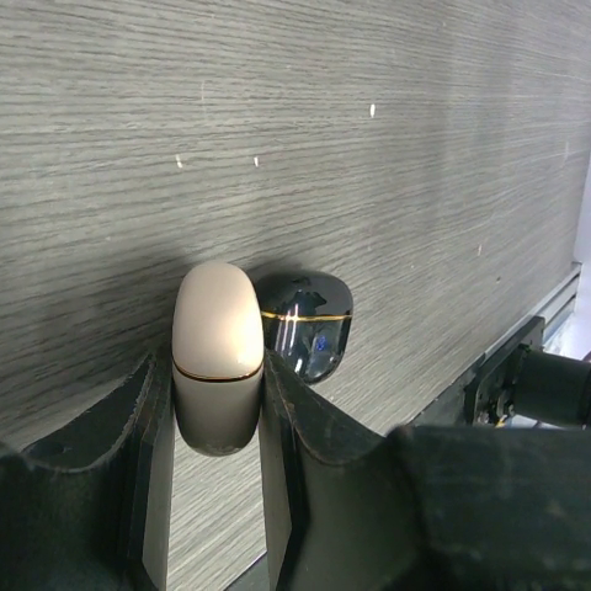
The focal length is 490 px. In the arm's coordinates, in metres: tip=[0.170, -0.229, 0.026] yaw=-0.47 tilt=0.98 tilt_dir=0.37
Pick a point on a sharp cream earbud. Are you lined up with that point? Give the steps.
Sharp cream earbud: at (217, 331)
Going straight down, the gripper lands at: (185, 347)
Offset right in the image ≈ -0.023 m (measured parallel to the ground, though from here the point appears right of the landing spot)
Offset up in the image ≈ 0.019 m
Image right, in the arm's axes = (cos(yaw), sin(yaw)) = (cos(-0.47), sin(-0.47)) = (0.892, -0.453)
Image up, in the arm's axes = (-sin(yaw), cos(yaw)) = (0.453, 0.892)
Move = offset right · image right + offset up · image up = -0.023 · (0.892, -0.453) + 0.019 · (0.453, 0.892) = (-0.012, 0.027) m
New position = tip + move = (0.170, -0.229) + (-0.012, 0.027) = (0.158, -0.202) m
Length of the move = √((-0.012)² + 0.027²) = 0.030 m
Lined up (within 0.02 m)? 0.030 ≥ 0.02, so no
